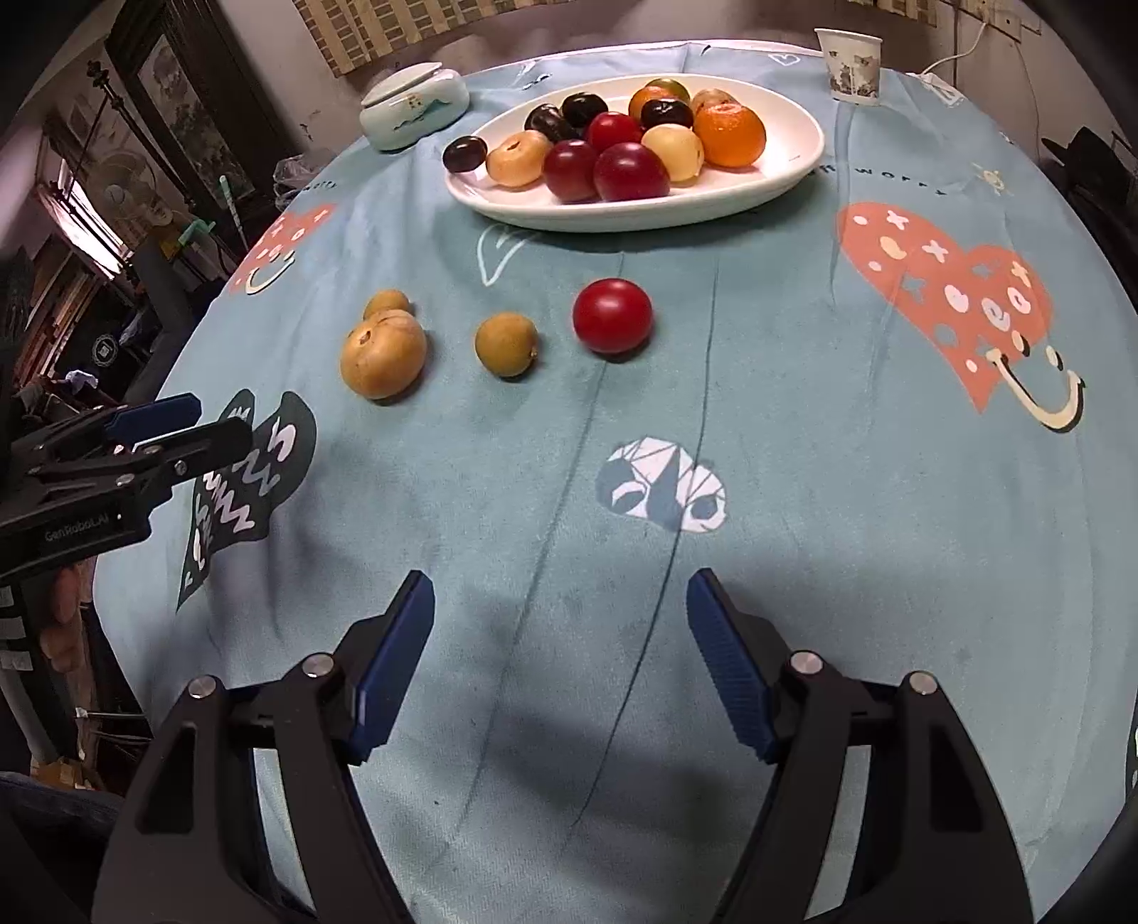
### What is the true 3D distance from the red plum at (613, 314) to the large tan fruit at (382, 355)? Reply in plain English.
I'd say 101 mm.

### Seen from the camera, which is farther off, the pale green lidded jar at (412, 104) or the red plum at (613, 314)? Reply in plain English.
That's the pale green lidded jar.

### Distance of the large tan fruit at (382, 355) from the lens? Reply in plain English.
Roughly 178 mm from the viewpoint.

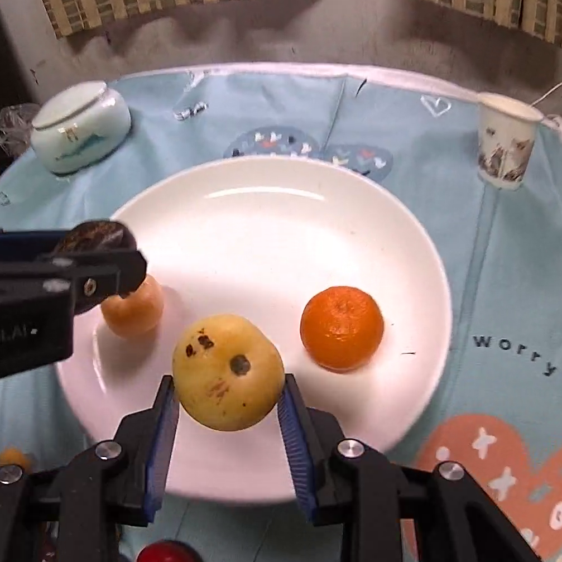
### What is the true 3D distance from the spotted yellow fruit at (227, 379) to the small tan fruit at (134, 313)? Reply in plain English.
I'd say 123 mm.

### Seen from the camera, which is farther off, the spotted yellow fruit at (227, 379) or the small tan fruit at (134, 313)? Reply in plain English.
That's the small tan fruit.

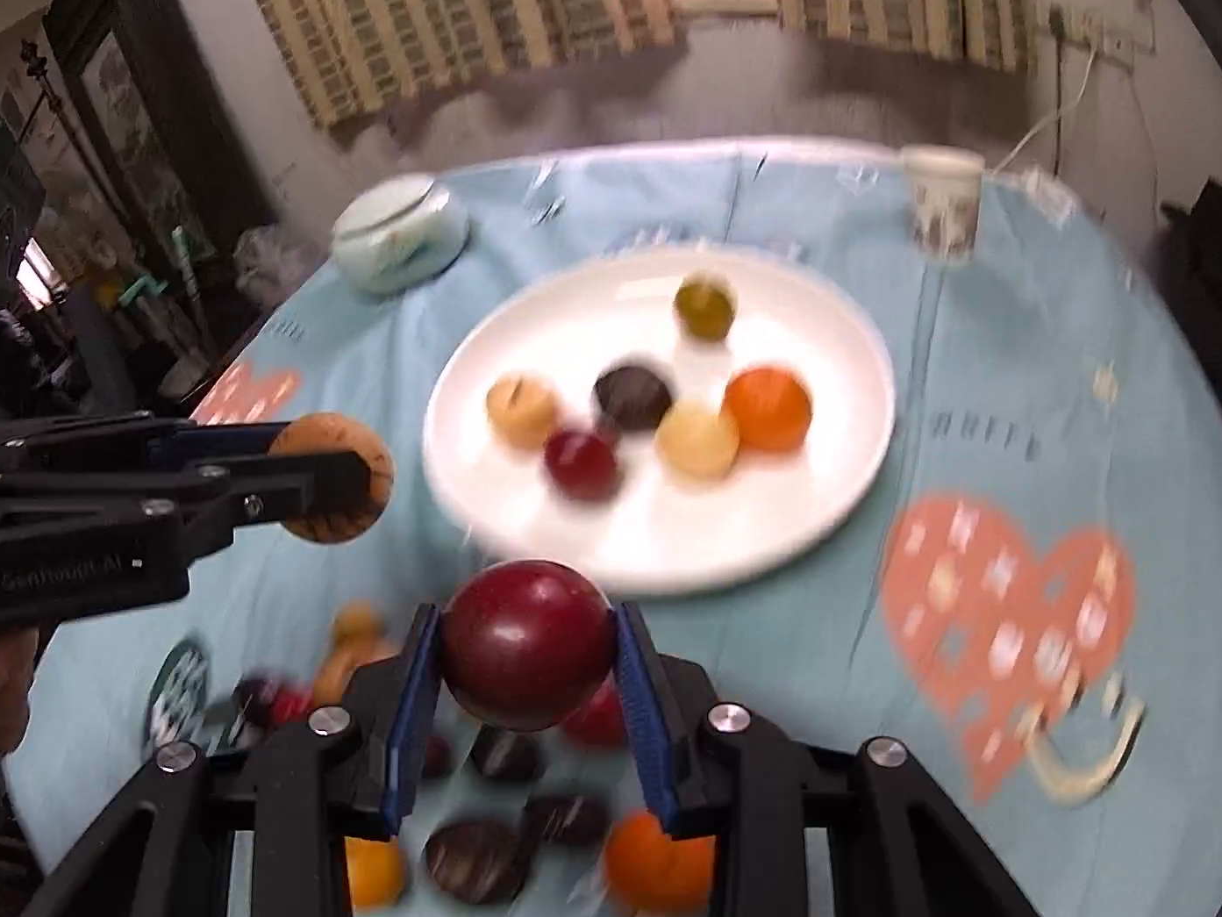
### What is the true 3D distance from the plate at (829, 514) to the dark red fruit at (528, 641)? Reply in plain English.
I'd say 145 mm.

### Seen from the camera, which is farther off, the plate at (829, 514) or the dark red fruit at (528, 641)? Reply in plain English.
That's the plate.

